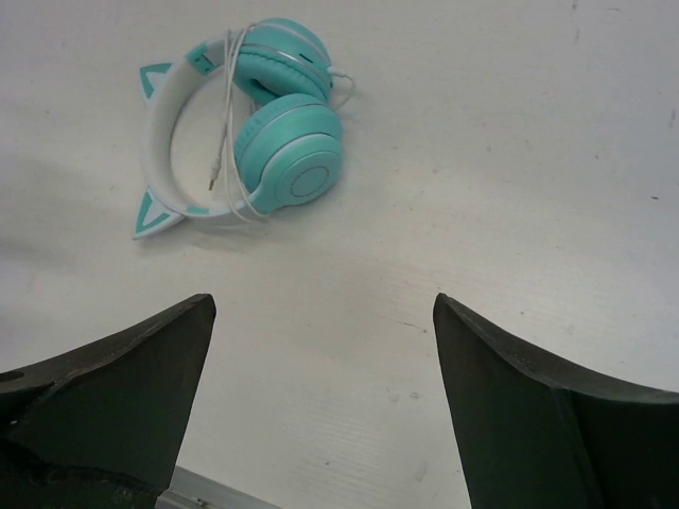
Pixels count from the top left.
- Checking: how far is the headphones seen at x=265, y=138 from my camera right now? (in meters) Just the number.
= 0.29
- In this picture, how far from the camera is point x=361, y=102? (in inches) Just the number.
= 15
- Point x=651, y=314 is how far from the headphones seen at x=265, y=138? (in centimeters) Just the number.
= 30
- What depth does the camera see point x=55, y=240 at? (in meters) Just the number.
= 0.39
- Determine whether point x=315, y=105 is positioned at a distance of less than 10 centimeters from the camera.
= Nope
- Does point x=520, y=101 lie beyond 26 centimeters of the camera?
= Yep
